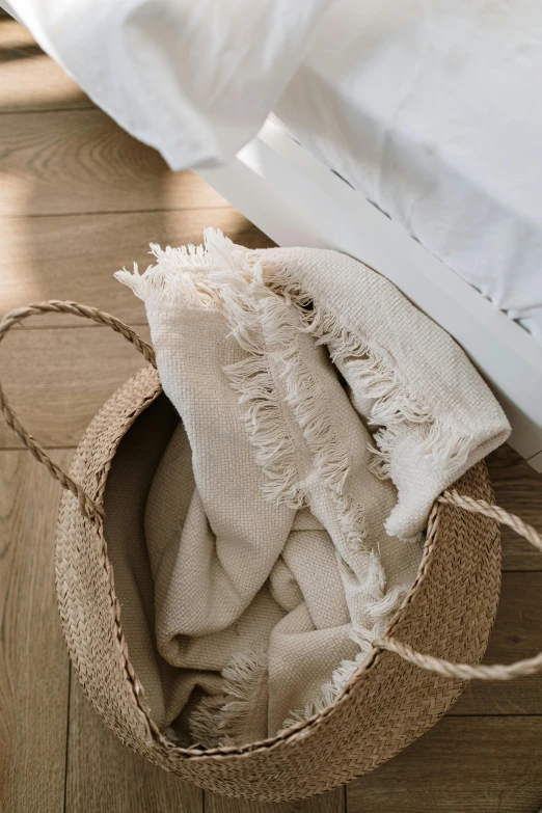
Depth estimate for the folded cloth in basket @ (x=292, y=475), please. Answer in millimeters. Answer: 882mm
